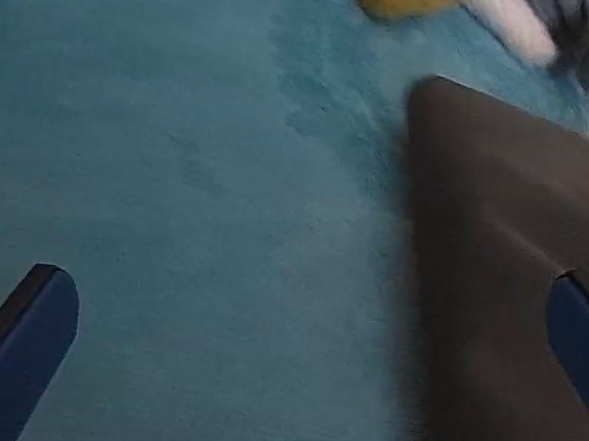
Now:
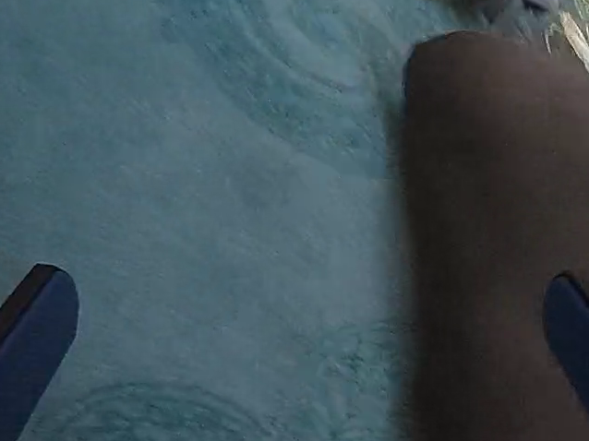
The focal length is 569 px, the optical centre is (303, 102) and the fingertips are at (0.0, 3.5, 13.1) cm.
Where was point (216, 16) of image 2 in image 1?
[342, 107]
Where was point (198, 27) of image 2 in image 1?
[327, 119]
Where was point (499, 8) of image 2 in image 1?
out of view
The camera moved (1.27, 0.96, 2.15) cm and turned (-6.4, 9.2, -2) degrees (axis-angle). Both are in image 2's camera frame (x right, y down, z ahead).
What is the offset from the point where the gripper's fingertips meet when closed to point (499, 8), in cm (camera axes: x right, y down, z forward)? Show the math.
Same point in image 1: out of view, so can't triangulate
Depth by eye ≈ 31.9 cm
Right of the camera ≈ 11.6 cm
Down from the camera ≈ -5.6 cm
From the fingertips = (right, down, depth) − fingertips = (11.6, -5.6, 31.9) − (0.0, 3.5, 13.1) = (11.6, -9.1, 18.8) cm
Would closing now pinch that exact spot? no
